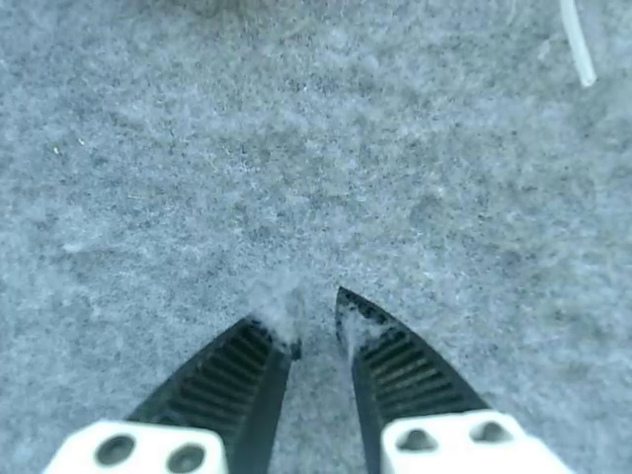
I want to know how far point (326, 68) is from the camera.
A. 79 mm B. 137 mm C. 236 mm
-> B
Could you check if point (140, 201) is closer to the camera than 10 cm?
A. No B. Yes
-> A
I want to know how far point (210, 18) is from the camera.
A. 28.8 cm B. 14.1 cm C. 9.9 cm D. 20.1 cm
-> B
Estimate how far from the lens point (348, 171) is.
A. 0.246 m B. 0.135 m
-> B
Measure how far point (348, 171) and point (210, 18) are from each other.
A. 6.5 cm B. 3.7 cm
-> A
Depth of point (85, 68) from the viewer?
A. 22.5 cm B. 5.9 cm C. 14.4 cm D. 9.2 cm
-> C
